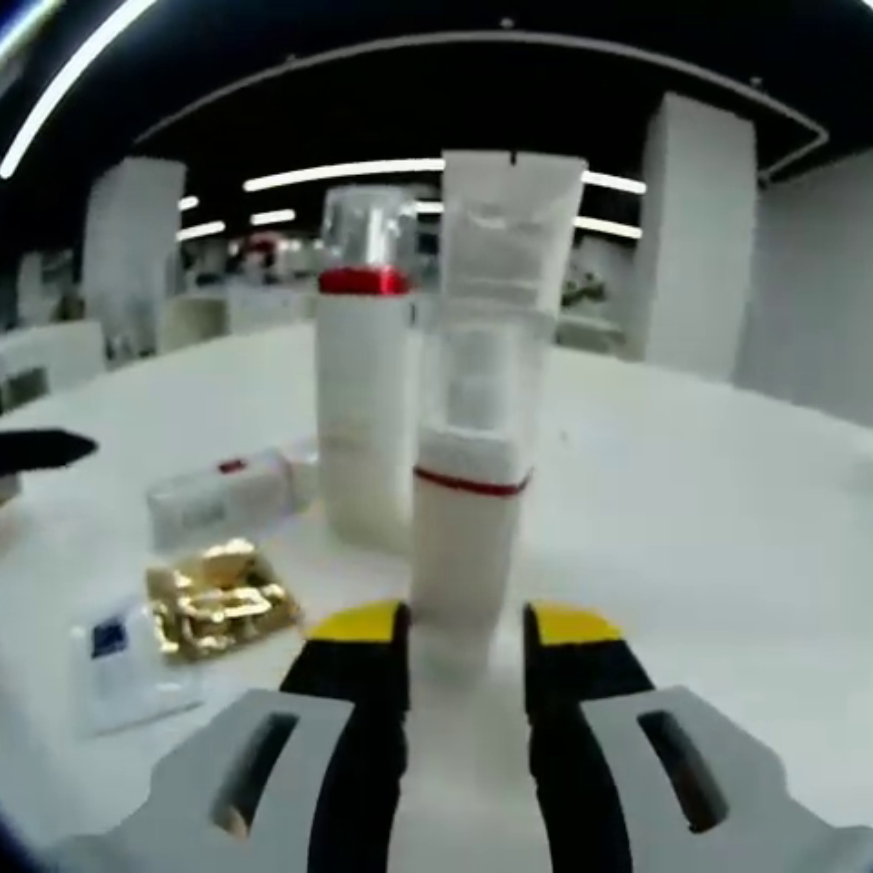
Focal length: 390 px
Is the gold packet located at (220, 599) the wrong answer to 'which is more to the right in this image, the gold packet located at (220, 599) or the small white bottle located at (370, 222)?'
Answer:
Yes
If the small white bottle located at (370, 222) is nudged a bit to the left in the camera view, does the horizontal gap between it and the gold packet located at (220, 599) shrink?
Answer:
Yes
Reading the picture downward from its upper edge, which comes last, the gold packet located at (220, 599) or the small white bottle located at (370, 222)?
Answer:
The gold packet
